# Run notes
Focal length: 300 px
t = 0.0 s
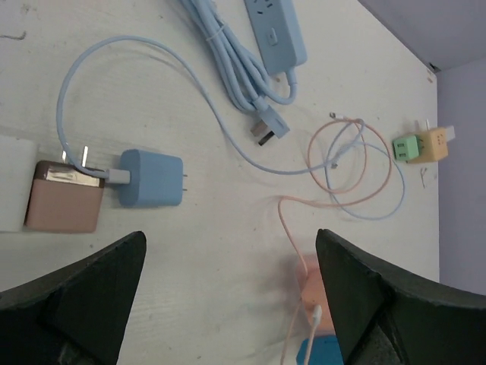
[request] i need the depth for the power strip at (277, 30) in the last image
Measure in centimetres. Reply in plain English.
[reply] The depth is 32.2 centimetres.
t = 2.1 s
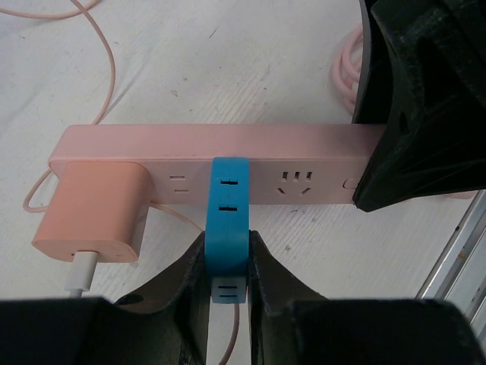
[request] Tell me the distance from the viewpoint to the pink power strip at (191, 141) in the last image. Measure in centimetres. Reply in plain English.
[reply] Roughly 14.7 centimetres from the viewpoint.
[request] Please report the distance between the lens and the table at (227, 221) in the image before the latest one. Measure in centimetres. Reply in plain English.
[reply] Roughly 30.3 centimetres.
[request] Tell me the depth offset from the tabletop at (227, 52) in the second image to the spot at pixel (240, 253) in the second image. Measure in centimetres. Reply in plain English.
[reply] Approximately -14.7 centimetres.
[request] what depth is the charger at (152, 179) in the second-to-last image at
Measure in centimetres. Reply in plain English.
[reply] Roughly 22.3 centimetres.
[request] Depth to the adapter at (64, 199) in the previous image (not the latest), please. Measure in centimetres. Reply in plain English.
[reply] The adapter at (64, 199) in the previous image (not the latest) sits about 18.9 centimetres away.
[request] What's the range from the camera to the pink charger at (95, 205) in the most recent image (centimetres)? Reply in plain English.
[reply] It's 12.7 centimetres away.
